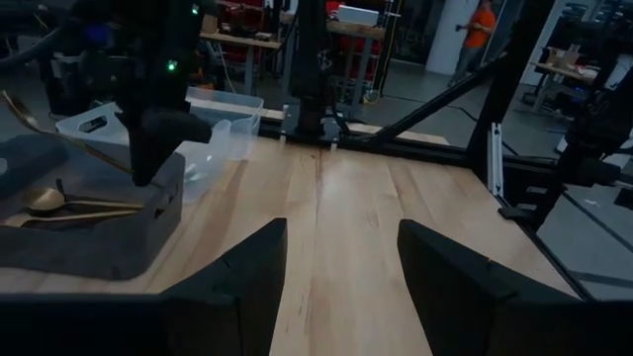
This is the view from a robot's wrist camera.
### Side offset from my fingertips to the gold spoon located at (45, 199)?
Left 13.2in.

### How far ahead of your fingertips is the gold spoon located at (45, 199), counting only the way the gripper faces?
9.7in.

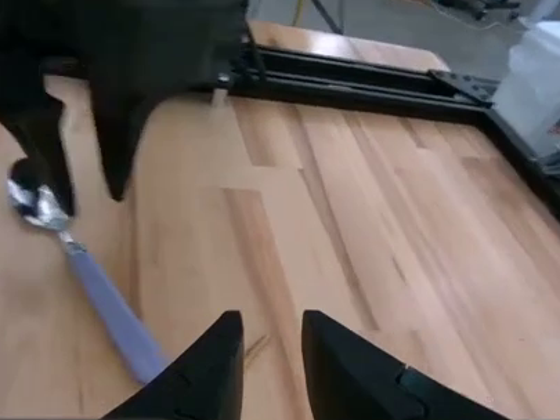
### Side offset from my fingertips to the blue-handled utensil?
Left 5.3in.

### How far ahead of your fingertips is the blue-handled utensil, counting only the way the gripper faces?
6.6in.

